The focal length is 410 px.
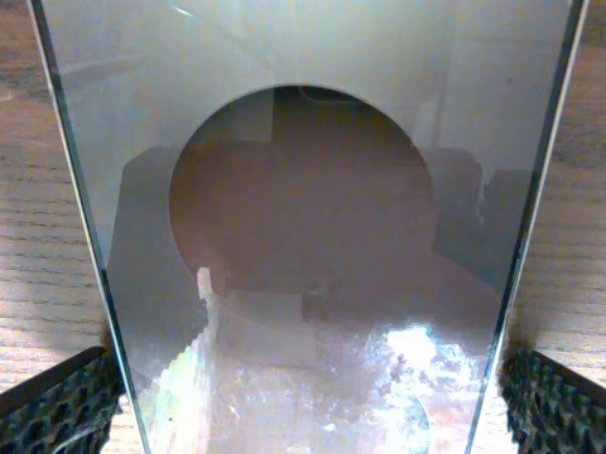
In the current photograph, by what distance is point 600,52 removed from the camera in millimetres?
65

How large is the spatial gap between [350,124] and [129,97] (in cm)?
3.7

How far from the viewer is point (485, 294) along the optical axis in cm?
8.2

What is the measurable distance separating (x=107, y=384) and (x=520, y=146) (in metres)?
0.101

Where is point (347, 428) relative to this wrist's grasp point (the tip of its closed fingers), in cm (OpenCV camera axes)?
(0.8, 1.4, 0.1)

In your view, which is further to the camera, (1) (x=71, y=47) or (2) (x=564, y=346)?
(2) (x=564, y=346)

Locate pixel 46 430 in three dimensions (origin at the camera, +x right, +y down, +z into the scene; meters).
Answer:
(-0.047, 0.037, 0.075)

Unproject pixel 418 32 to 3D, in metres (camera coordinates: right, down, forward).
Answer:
(0.018, -0.030, 0.063)

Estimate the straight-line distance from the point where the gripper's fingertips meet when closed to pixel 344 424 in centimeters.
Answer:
1.5

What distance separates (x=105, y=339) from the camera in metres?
0.095

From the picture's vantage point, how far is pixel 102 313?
3.64 inches

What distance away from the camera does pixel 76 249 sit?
0.086 metres

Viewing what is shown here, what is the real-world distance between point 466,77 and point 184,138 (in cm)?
4.8

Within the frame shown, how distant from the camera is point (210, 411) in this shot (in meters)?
0.096

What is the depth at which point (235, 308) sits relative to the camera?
84mm

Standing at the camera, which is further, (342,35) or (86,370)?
(86,370)

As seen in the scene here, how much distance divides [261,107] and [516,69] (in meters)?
0.042

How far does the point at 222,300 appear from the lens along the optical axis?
84 mm

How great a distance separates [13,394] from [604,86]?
0.373 feet

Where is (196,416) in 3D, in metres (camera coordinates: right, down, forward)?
(-0.025, 0.045, 0.096)

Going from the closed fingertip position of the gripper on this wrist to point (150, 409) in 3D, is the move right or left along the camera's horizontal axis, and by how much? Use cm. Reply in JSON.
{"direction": "left", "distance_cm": 3.8}

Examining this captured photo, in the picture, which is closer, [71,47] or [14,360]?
[71,47]

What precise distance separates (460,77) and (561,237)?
3.9 centimetres

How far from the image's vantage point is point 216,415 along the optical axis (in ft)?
0.315
